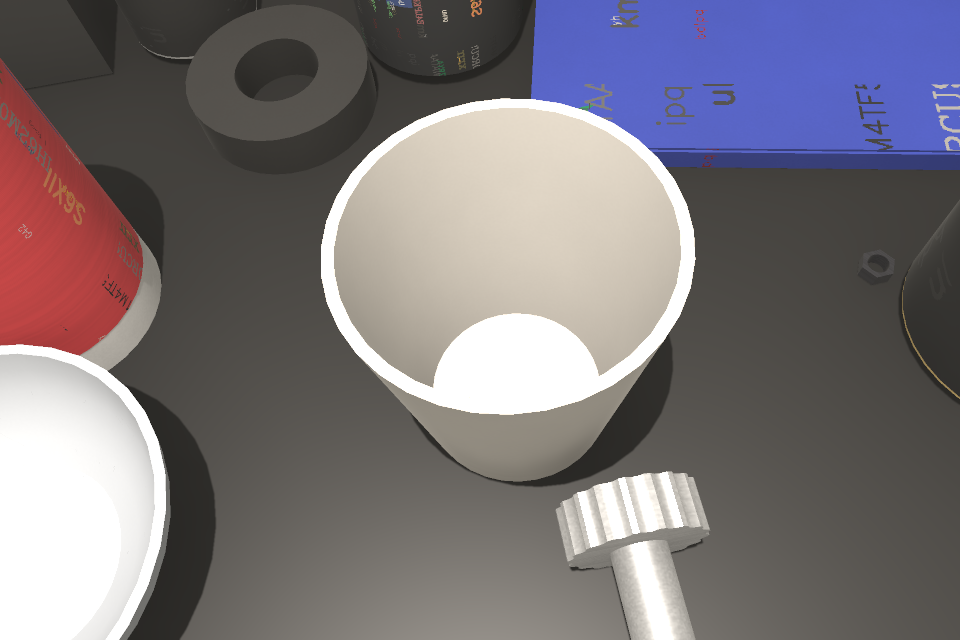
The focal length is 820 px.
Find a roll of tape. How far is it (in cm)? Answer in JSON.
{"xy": [268, 58], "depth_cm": 32.1}
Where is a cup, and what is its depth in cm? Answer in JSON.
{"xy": [509, 276], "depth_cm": 25.3}
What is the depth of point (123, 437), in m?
0.243
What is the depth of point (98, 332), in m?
0.259
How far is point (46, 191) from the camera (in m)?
0.220
